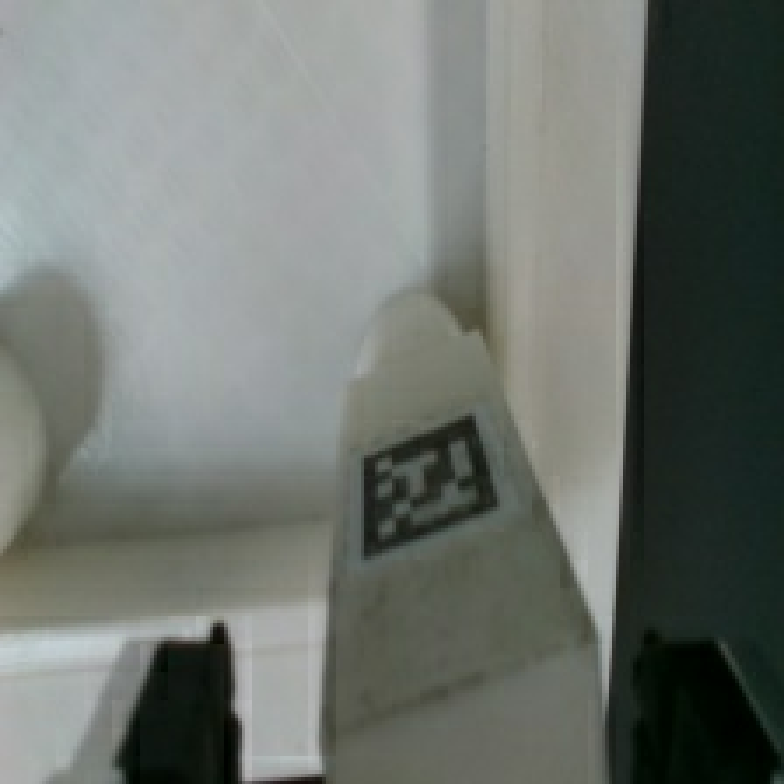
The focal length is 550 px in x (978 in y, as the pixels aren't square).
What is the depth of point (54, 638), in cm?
13.3
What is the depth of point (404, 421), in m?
0.101
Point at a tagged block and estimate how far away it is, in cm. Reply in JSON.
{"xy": [439, 526], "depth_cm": 7.9}
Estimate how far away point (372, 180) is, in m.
0.140
